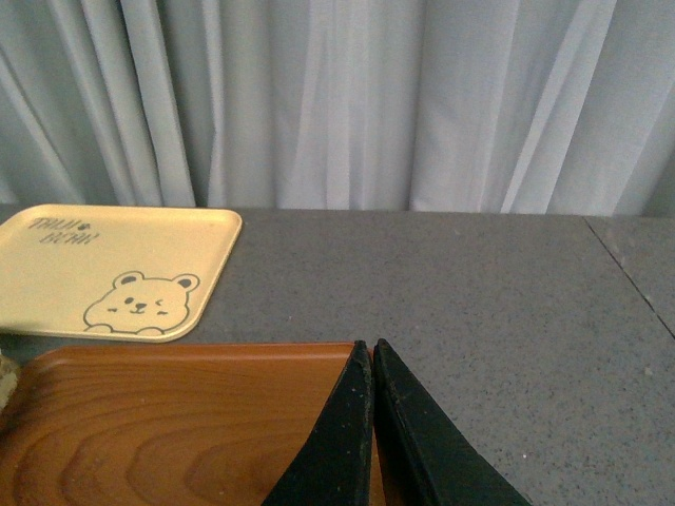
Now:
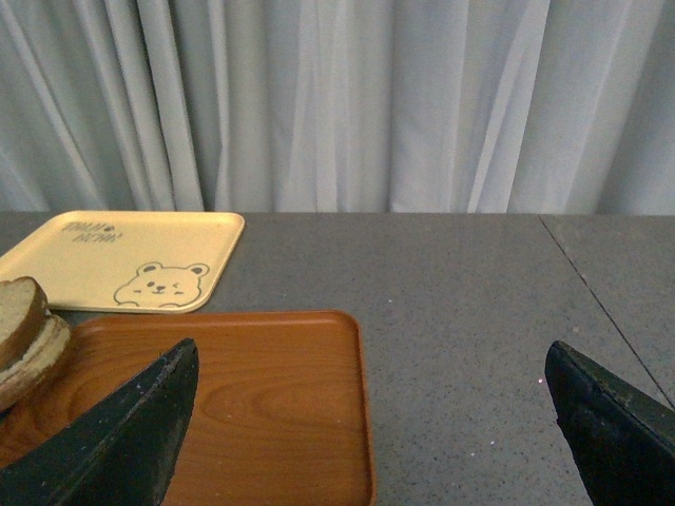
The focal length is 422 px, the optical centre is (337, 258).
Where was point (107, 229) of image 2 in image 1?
[81, 227]
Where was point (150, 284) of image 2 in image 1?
[128, 300]
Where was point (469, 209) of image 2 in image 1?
[503, 208]
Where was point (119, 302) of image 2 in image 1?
[90, 324]
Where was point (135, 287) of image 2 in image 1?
[110, 304]
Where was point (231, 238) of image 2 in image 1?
[226, 241]
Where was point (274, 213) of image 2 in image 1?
[277, 210]
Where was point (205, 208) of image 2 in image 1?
[196, 202]
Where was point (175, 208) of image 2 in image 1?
[162, 201]
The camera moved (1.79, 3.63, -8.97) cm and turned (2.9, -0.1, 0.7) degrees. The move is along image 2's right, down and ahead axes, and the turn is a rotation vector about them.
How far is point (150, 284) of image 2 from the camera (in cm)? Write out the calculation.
In image 1: (128, 300)
Lens distortion: small
With the camera's turn undone = (128, 300) rotated by (-2.9, 0.1, -0.7) degrees = (128, 324)
Parallax in y = 324 - 284 = 40 px
Pixels from centre = 324 - 258 = 66 px
Depth = (focal length · move down - pixels from centre · move ahead) / parallax = (422 · 3.63 - 66 · (-8.97)) / 40 = (1531.86 - (-592.02)) / 40 = 2123.88 / 40 = 53.1 cm
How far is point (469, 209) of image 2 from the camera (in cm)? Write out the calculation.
In image 1: (503, 208)
Lens distortion: small
With the camera's turn undone = (503, 208) rotated by (-2.9, 0.1, -0.7) degrees = (503, 228)
Parallax in x = 503 - 469 = 34 px
Pixels from centre = 503 - 337 = 166 px
Depth = (focal length · move right - pixels from centre · move ahead) / parallax = (422 · 1.79 - 166 · (-8.97)) / 34 = (755.38 - (-1489.02)) / 34 = 2244.4 / 34 = 66.0 cm
